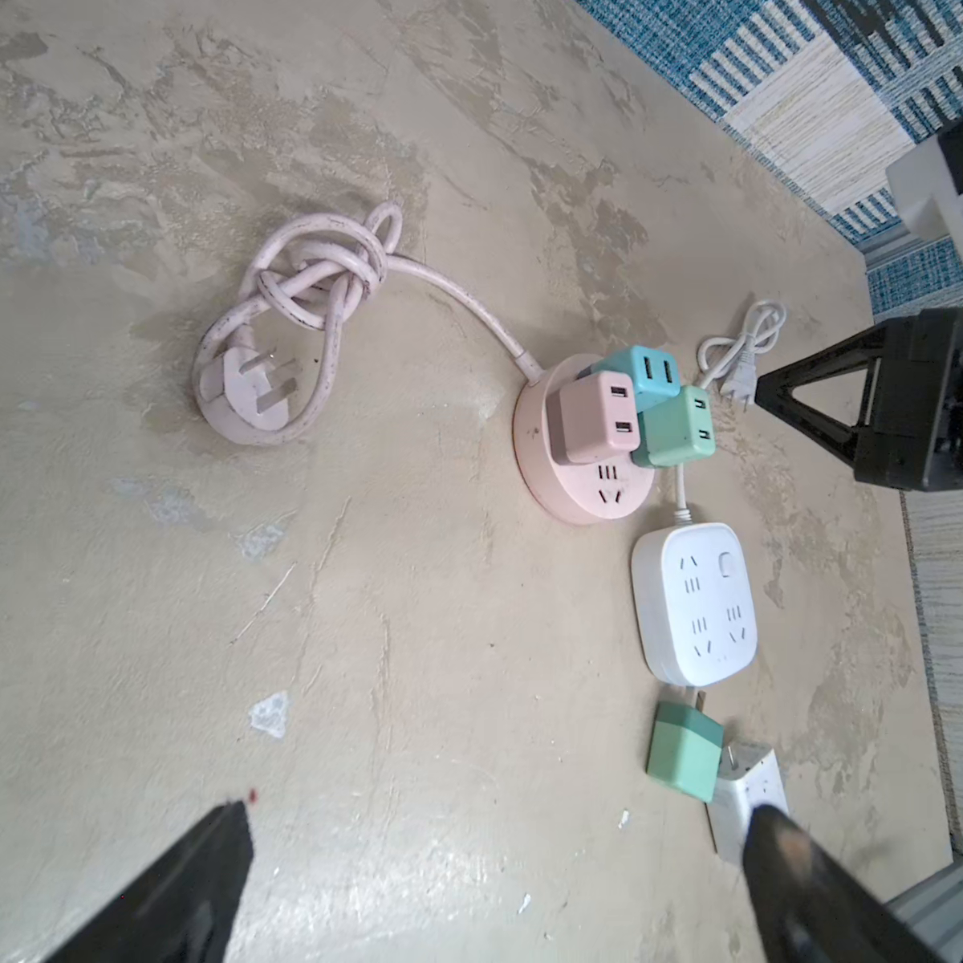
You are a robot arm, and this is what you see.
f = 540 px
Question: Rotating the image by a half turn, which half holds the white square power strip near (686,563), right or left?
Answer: left

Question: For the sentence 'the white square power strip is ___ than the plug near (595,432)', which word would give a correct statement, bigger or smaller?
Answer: bigger

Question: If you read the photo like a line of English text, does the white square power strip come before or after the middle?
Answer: after

